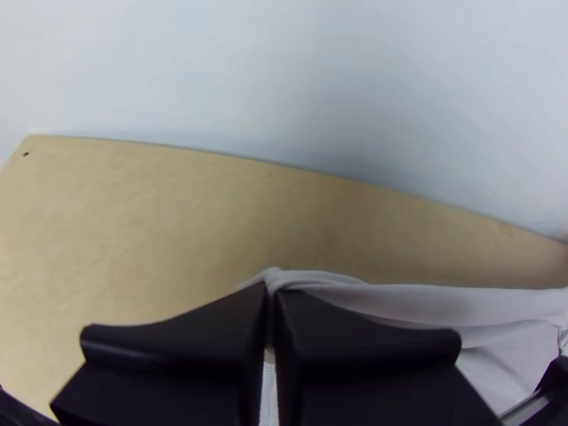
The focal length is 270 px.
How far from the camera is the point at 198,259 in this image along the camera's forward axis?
0.513ft

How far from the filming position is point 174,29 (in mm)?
141

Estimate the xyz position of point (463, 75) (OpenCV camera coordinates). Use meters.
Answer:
(0.151, -0.114, 0.169)

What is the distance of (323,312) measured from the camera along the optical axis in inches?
2.64

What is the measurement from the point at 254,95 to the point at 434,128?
0.17 m

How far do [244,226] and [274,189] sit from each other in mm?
41

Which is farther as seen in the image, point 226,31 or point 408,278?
point 408,278

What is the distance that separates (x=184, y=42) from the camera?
150mm

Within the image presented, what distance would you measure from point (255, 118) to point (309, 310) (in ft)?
0.58

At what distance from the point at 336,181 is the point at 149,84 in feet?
0.56

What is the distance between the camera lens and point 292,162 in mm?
251

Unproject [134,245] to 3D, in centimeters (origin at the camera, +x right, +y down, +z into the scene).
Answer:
(-9.1, 2.0, 14.9)

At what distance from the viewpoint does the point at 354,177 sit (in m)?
0.27

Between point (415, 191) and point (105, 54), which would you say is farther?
point (415, 191)

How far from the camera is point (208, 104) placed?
19.5 centimetres

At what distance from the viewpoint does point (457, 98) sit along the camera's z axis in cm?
18.9

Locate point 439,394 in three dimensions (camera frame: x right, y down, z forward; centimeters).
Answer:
(2.7, 3.0, 3.3)

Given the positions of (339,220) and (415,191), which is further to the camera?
(415,191)

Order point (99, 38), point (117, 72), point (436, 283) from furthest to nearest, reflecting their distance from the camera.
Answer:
point (436, 283), point (117, 72), point (99, 38)

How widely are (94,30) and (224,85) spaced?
11.3cm

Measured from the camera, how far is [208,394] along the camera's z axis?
0.04 m

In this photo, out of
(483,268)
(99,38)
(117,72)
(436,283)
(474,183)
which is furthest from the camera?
(474,183)

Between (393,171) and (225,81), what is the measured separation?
0.19 m
